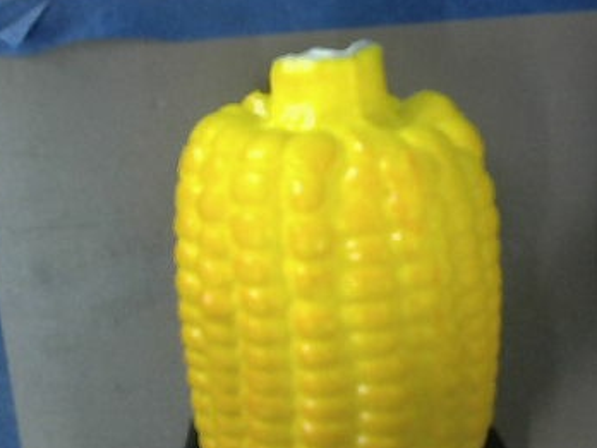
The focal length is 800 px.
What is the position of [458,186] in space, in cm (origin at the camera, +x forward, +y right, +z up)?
(11.5, 2.3, 0.5)

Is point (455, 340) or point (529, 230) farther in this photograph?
point (529, 230)

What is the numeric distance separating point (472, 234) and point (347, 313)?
0.072 ft

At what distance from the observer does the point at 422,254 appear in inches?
4.35

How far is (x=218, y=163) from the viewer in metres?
0.11

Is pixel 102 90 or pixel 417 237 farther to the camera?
pixel 102 90

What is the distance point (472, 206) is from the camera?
0.12m

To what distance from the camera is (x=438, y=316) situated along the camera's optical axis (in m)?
0.11

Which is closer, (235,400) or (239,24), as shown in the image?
(235,400)

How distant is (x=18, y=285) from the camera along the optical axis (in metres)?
0.15

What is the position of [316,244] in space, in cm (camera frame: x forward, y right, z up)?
(10.8, 0.2, -0.3)

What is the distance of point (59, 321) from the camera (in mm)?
157

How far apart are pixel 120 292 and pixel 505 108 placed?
3.20 inches

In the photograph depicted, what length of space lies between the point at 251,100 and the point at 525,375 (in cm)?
8.3

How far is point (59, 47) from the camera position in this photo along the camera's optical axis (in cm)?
14.1

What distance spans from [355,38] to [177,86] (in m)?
0.03

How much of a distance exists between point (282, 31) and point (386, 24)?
19mm

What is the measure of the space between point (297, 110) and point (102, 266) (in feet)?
0.20

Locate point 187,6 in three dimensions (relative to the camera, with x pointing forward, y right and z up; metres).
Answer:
(0.140, -0.020, 0.039)

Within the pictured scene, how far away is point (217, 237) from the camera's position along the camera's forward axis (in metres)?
0.11

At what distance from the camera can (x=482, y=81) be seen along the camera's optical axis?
14.6cm
